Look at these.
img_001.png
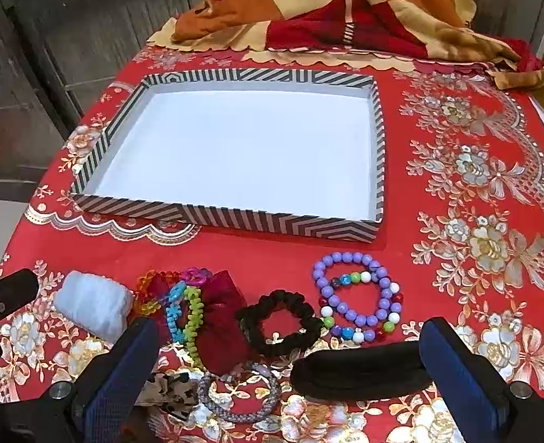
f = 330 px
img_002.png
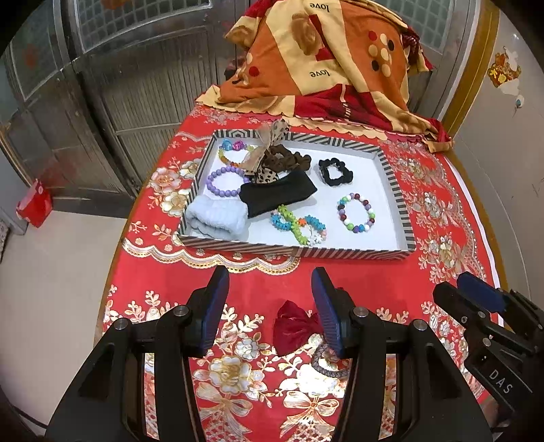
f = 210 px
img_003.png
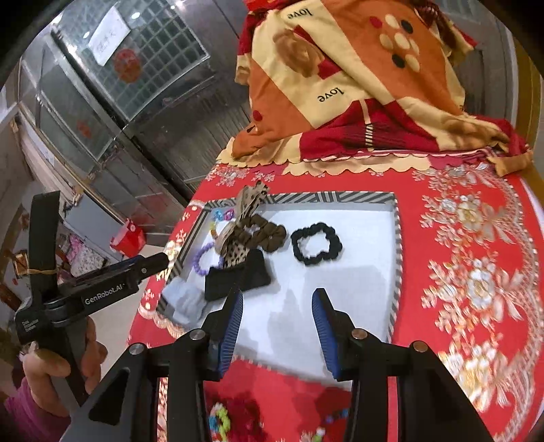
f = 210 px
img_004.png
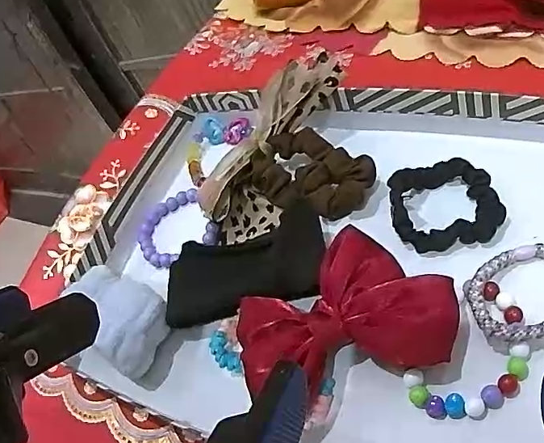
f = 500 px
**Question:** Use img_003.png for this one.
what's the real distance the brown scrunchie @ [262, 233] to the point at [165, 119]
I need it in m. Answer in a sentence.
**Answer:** The distance is about 0.842 m.

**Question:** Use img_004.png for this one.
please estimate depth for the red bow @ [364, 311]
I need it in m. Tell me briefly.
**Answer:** 0.227 m, roughly.

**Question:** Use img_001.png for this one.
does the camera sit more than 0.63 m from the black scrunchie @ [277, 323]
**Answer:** No.

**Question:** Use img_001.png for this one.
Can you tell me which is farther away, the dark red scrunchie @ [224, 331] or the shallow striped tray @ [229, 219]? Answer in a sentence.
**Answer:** I think the shallow striped tray.

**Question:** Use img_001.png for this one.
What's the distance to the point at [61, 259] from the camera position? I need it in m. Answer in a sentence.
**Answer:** The point at [61, 259] sits about 0.314 m away.

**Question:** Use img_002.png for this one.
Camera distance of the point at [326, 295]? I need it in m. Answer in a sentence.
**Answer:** Its depth is about 0.093 m.

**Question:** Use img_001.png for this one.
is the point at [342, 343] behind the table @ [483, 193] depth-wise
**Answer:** No.

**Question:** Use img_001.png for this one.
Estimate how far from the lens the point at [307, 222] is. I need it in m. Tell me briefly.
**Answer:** Approximately 0.275 m.

